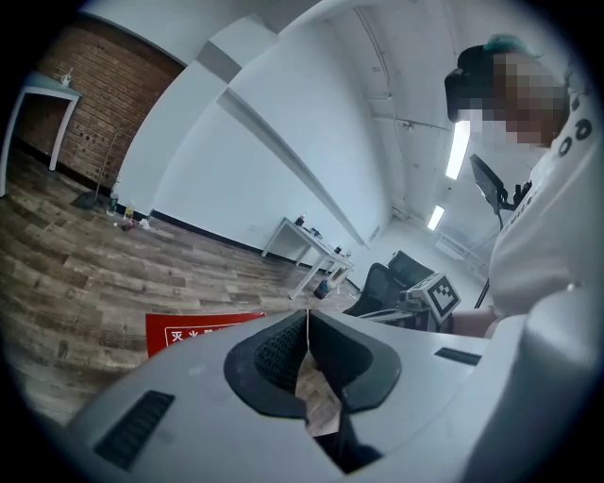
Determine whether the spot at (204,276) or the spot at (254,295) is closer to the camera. The spot at (204,276).
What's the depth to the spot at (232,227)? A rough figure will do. 1.8m.
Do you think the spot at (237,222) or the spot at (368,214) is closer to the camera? The spot at (237,222).
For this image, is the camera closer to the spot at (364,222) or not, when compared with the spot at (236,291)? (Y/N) N.
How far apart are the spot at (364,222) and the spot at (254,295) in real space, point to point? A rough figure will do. 3.2m.
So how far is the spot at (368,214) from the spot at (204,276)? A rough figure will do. 3.6m.
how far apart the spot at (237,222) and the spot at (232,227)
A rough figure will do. 0.1m.
